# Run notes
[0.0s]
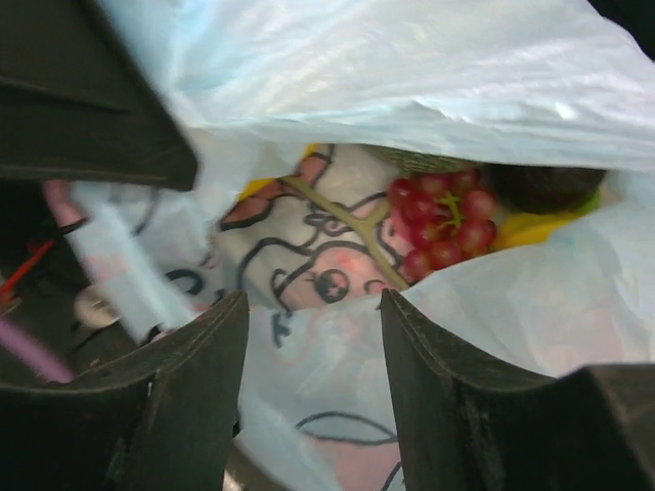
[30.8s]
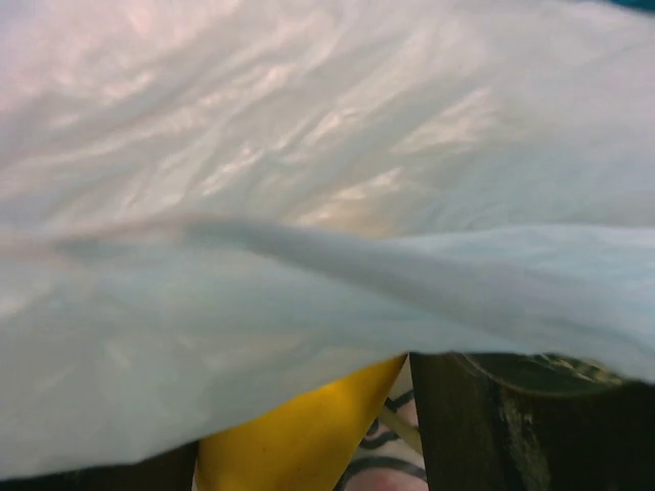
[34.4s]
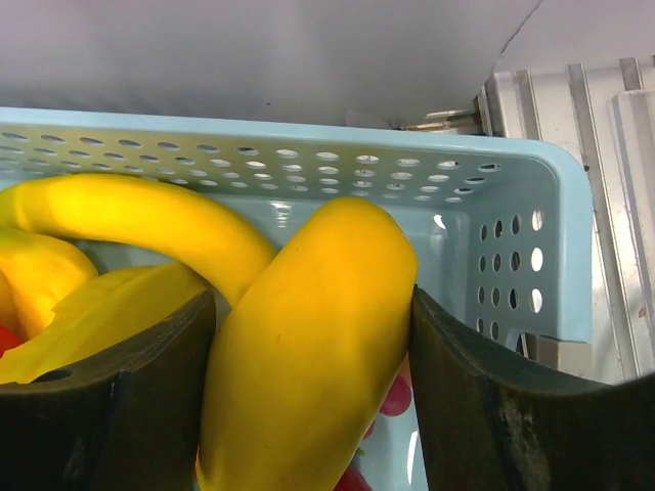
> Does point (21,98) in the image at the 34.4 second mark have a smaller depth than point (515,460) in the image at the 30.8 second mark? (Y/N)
N.
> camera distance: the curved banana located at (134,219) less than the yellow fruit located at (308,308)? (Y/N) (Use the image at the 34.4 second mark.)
N.
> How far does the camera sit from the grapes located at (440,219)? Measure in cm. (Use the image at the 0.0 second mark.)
25.2 cm.
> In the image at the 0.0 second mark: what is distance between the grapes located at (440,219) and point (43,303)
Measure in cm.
25.5 cm.
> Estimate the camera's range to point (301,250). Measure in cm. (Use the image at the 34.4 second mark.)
12.4 cm.
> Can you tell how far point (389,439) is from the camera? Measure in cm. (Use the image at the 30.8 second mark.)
16.8 cm.
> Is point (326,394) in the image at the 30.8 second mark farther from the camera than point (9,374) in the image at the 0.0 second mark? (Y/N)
N.
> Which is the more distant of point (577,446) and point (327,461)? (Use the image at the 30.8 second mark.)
Point (327,461).
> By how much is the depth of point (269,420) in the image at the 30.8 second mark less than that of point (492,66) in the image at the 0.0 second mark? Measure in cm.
4.7 cm.
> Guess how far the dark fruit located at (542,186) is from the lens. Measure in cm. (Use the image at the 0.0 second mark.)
23.3 cm.
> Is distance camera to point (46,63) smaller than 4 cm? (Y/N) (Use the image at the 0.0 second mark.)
N.
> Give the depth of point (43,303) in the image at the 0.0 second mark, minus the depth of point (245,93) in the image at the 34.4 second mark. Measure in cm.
4.9 cm.
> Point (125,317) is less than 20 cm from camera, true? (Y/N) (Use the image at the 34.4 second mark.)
Y.
